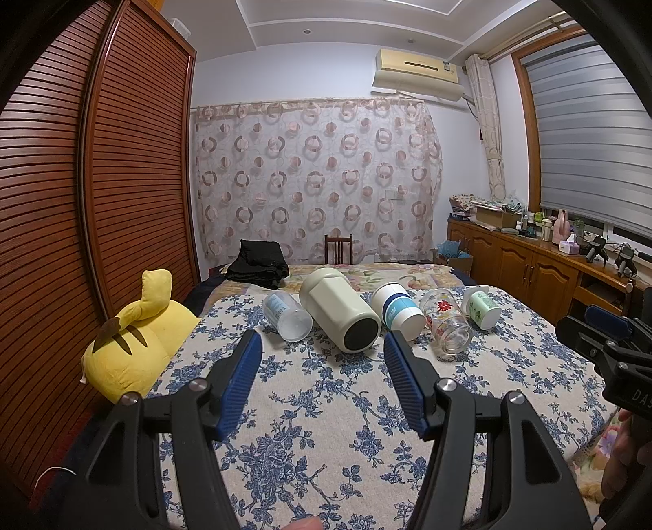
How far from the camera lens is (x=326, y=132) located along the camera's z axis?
193.5 cm

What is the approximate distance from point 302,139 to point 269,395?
211.8 centimetres

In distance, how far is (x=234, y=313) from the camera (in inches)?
18.05

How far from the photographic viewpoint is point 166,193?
3.150 ft

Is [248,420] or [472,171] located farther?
[472,171]

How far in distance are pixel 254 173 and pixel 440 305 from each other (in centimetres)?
204.2

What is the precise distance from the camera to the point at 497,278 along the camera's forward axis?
150.4 cm

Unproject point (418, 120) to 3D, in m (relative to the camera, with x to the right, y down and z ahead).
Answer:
(0.868, -1.384, 1.892)

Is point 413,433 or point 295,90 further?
point 295,90

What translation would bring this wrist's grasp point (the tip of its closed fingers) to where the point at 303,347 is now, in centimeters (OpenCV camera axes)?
(-3.0, 7.7, 22.5)

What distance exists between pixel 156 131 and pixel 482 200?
91.43 inches

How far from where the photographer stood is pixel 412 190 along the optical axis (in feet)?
6.848

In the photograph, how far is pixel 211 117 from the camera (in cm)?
180.5

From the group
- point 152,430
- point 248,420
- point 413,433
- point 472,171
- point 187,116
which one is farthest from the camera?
point 472,171

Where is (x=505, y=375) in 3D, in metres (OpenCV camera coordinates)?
(0.246, 0.142, 0.252)

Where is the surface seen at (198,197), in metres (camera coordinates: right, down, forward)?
(-1.154, -0.680, 2.029)

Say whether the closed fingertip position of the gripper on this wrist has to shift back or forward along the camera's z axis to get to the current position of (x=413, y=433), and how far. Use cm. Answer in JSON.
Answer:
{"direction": "forward", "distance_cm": 7.1}

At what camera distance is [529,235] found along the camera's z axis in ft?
4.556

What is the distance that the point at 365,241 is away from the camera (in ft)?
7.354

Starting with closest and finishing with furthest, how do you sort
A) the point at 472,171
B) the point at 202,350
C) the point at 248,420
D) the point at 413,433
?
the point at 413,433, the point at 248,420, the point at 202,350, the point at 472,171

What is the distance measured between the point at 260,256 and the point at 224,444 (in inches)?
47.37

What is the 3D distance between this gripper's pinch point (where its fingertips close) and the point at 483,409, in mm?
88

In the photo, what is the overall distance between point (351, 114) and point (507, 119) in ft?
4.763

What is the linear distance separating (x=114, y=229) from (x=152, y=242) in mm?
252

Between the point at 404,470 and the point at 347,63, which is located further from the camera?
the point at 347,63

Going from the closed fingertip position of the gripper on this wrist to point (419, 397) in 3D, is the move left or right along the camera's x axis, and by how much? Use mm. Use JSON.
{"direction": "right", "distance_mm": 32}

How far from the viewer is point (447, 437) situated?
2.01 inches
